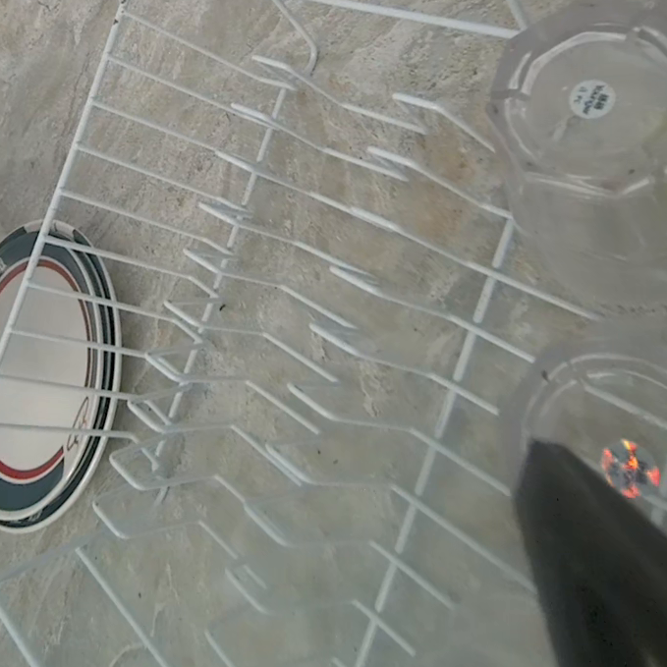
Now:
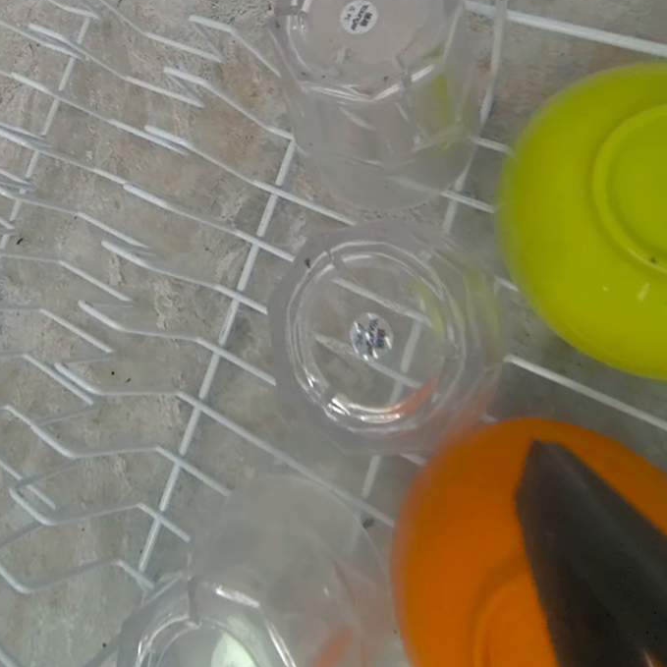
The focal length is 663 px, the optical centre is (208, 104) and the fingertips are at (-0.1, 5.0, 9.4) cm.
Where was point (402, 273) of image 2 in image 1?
[662, 394]
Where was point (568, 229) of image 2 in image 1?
out of view
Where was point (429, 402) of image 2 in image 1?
out of view
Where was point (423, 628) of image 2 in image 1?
out of view
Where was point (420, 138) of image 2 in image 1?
out of view
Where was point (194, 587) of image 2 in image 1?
out of view
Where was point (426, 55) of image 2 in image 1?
out of view
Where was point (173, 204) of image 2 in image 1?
[380, 287]
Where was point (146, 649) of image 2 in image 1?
out of view
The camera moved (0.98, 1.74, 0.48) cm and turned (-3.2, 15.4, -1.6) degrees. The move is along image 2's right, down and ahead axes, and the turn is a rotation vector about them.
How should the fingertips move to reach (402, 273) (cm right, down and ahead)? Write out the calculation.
Same point in image 1: (662, 394)
Lens distortion: small, but non-square pixels can throw off triangulation
Depth by eye ≈ 20.8 cm
Right of the camera ≈ 6.1 cm
Down from the camera ≈ 5.0 cm
Offset = (right, down, depth) − fingertips = (6.1, 5.0, 20.8) − (-0.1, 5.0, 9.4) = (6.2, 0.0, 11.4) cm
Between the fingers? no
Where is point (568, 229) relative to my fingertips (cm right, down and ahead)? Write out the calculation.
Same point in image 1: out of view, so can't triangulate
Depth by eye ≈ 22.5 cm
Right of the camera ≈ 12.3 cm
Down from the camera ≈ 4.0 cm
Offset = (right, down, depth) − fingertips = (12.3, 4.0, 22.5) − (-0.1, 5.0, 9.4) = (12.4, -1.0, 13.1) cm
Between the fingers? no
